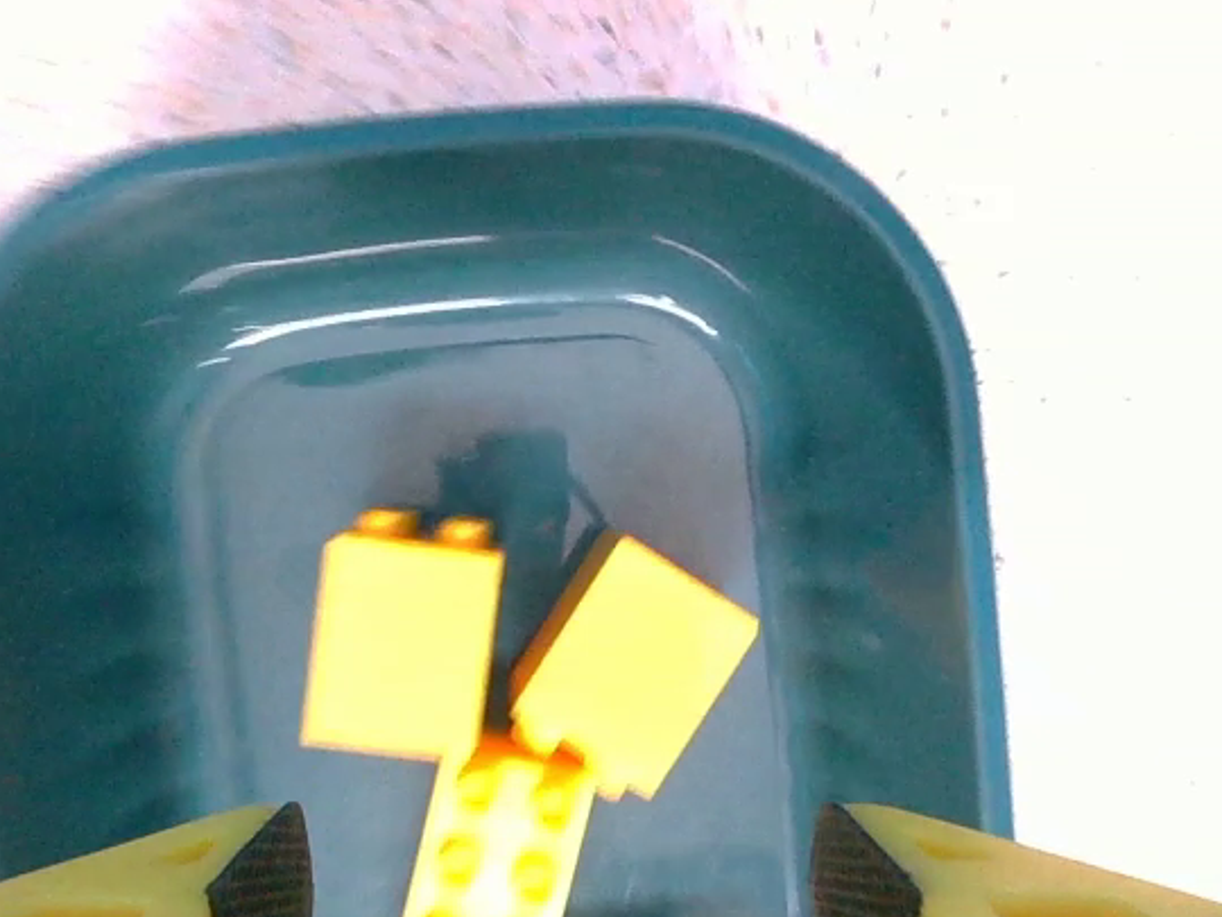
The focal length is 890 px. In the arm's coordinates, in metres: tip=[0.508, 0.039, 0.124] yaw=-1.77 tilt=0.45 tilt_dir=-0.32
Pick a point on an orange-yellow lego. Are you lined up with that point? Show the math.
Orange-yellow lego: at (510, 807)
Going straight down, the gripper lands at: (534, 698)
Gap right in the picture ≈ -0.004 m
Gap up in the picture ≈ -0.024 m
Picture right, in the arm's axes = (cos(yaw), sin(yaw)) = (cos(-1.77), sin(-1.77)) = (-0.198, -0.980)
Picture up, in the arm's axes = (-sin(yaw), cos(yaw)) = (0.980, -0.198)
Move = gap right × picture right + gap up × picture up = -0.004 × (-0.198, -0.980) + (-0.024) × (0.980, -0.198) = (-0.023, 0.009) m
New position = tip + move = (0.508, 0.039) + (-0.023, 0.009) = (0.485, 0.048) m
Distance to move = √((-0.023)² + 0.009²) = 0.025 m
Lined up (within 0.02 m)? 0.025 ≥ 0.02, so no
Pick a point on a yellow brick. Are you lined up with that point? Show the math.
Yellow brick: at (621, 675)
Going straight down, the gripper lands at: (534, 698)
Gap right in the picture ≈ 0.016 m
Gap up in the picture ≈ 0.004 m
Picture right, in the arm's axes = (cos(yaw), sin(yaw)) = (cos(-1.77), sin(-1.77)) = (-0.198, -0.980)
Picture up, in the arm's axes = (-sin(yaw), cos(yaw)) = (0.980, -0.198)
Move = gap right × picture right + gap up × picture up = 0.016 × (-0.198, -0.980) + 0.004 × (0.980, -0.198) = (0.001, -0.016) m
New position = tip + move = (0.508, 0.039) + (0.001, -0.016) = (0.509, 0.023) m
Distance to move = √(0.001² + (-0.016)²) = 0.016 m
Lined up (within 0.02 m)? 0.016 < 0.02, so yes
